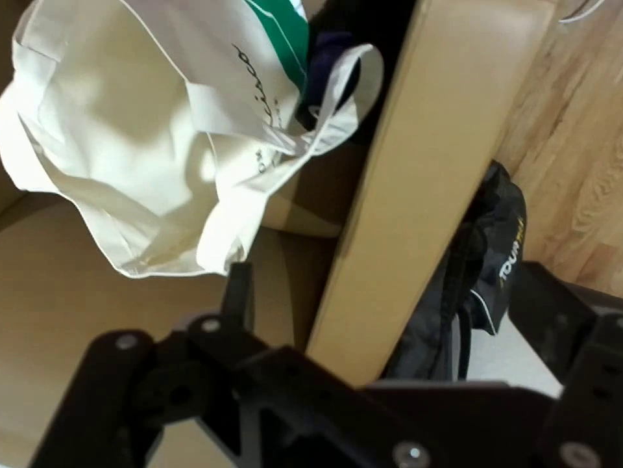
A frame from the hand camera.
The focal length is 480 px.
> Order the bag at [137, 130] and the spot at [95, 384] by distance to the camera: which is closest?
The spot at [95, 384] is the nearer one.
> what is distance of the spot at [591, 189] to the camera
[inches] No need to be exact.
The spot at [591, 189] sits about 45 inches away.
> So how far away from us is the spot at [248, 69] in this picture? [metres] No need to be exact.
Its depth is about 0.40 metres.
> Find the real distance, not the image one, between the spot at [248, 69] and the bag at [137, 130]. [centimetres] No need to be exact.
20 centimetres or so.
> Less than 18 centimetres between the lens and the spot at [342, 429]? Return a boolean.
True
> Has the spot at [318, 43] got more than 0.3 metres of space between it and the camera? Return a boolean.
True
